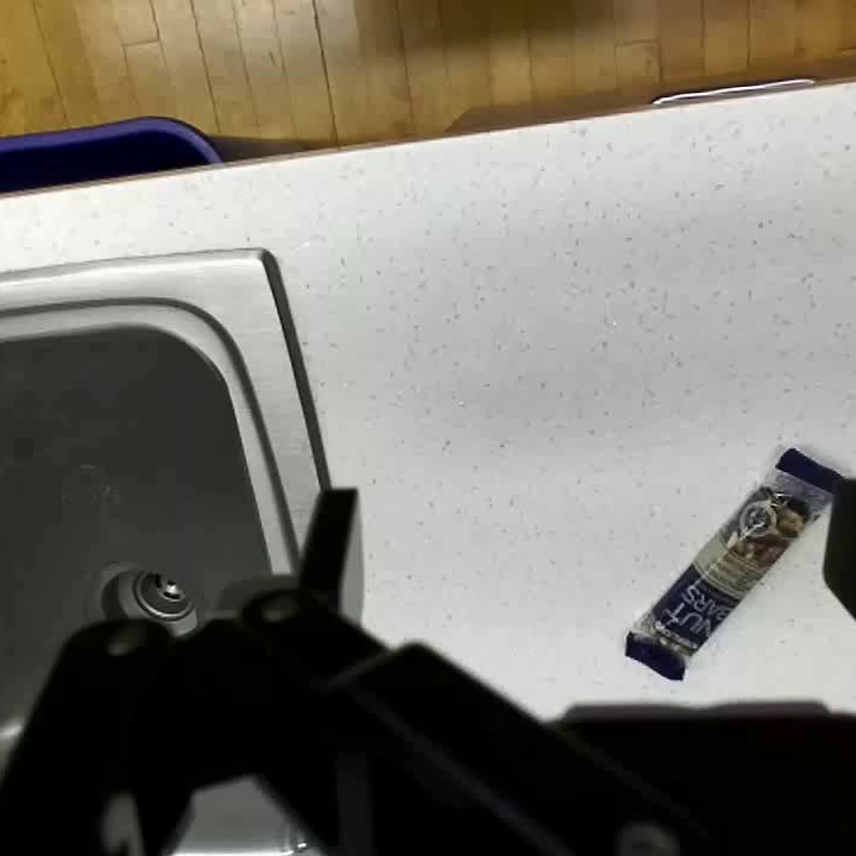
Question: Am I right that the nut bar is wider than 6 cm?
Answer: No

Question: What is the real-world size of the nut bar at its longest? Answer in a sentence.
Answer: Measured end to end, the nut bar is approximately 15.8 cm.

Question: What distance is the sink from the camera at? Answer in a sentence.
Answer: Measured from the camera, the sink is 47.1 cm away.

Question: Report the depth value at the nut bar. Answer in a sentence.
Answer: In this image, the depth of the nut bar is roughly 48.9 cm.

